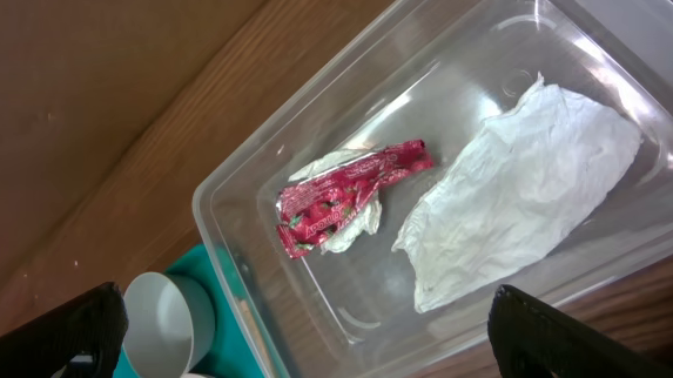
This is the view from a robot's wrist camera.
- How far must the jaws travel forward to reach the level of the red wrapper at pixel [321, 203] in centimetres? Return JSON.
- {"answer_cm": 20.1}
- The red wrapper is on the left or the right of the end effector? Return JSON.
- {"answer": "right"}
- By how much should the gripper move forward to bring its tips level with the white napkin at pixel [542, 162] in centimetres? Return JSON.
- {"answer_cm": 17.0}
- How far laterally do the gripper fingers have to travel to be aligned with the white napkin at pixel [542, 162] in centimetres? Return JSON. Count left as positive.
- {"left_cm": -16.4}
